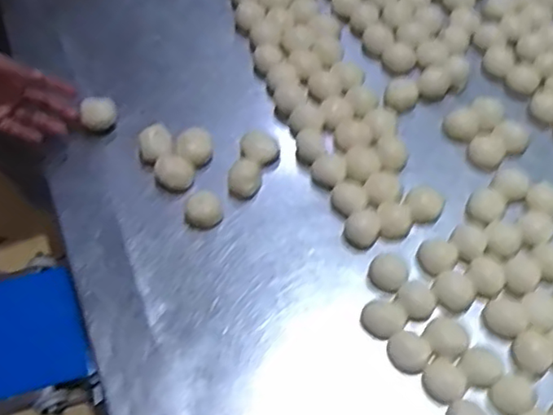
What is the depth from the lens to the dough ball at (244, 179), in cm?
74.0
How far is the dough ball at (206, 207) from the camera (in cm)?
71.7
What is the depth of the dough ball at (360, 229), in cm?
71.5
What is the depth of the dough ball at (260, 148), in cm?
75.9
